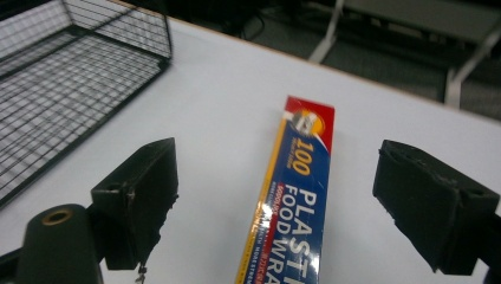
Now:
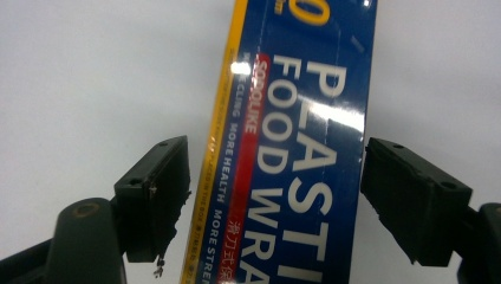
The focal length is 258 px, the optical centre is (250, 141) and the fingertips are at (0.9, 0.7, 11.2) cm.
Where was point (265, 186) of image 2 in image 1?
[280, 238]
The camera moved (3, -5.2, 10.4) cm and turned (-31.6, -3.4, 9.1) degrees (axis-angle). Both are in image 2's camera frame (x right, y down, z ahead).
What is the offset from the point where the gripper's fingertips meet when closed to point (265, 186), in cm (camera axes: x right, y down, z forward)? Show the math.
Same point in image 1: (280, 238)
Lens distortion: small
Without the rotation = (280, 238) rotated by (31.6, 3.4, -9.1) degrees = (298, 85)
Disparity in y = 85 − 186 = -101 px
Pixels from centre = 85 − 141 = -56 px
Depth = (focal length × move down − pixels from centre × move ahead) ÷ disparity = (258 × (-5.2) − (-56) × 10.4) ÷ (-101) = (-1341.6 − (-582.4)) ÷ (-101) = -759.2 ÷ (-101) = 7.5 cm
Right of the camera = (x − centre x) × depth ÷ focal length = (265 − 250) × 7.5 ÷ 258 = 0.4 cm
Down from the camera = (y − centre y) × depth ÷ focal length = (186 − 141) × 7.5 ÷ 258 = 1.3 cm
From the fingertips = (right, down, depth) − fingertips = (0.4, 1.3, 7.5) − (0.9, 0.7, 11.2) = (-0.5, 0.6, -3.7) cm
Would the fingertips close on that exact spot? maybe
